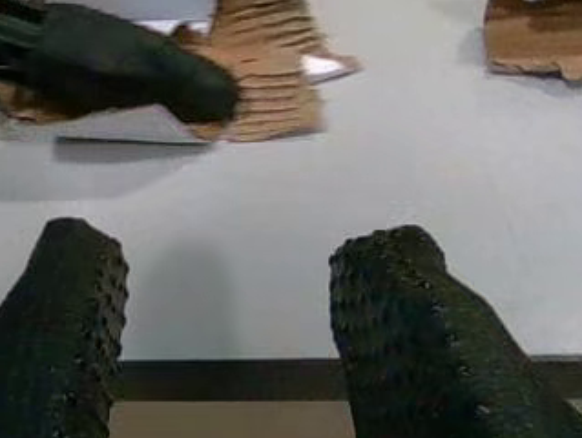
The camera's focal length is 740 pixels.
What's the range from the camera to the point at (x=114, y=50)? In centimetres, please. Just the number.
18.7

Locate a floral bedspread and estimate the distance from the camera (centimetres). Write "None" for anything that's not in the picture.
None

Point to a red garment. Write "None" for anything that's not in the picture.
None

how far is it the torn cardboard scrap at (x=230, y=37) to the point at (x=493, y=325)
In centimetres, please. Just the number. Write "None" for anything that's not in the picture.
16.3

